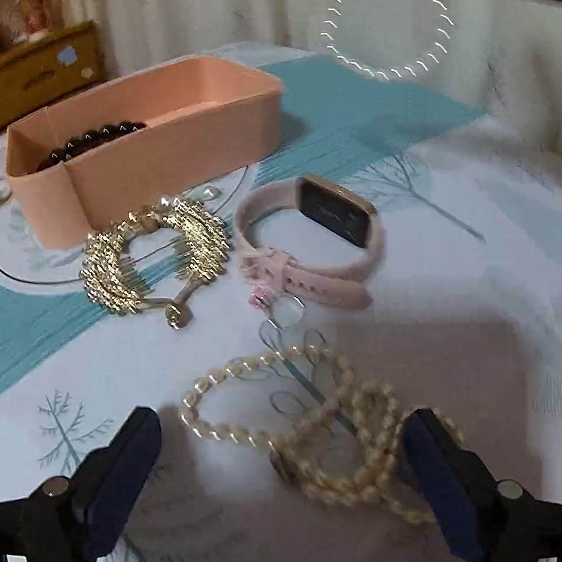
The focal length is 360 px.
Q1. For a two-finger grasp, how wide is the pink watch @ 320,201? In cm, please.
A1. around 7.3 cm

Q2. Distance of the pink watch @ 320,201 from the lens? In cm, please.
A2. around 16.6 cm

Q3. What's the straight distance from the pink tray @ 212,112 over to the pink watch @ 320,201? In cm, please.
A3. around 7.7 cm

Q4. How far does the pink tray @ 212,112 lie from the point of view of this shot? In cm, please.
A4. around 16.9 cm

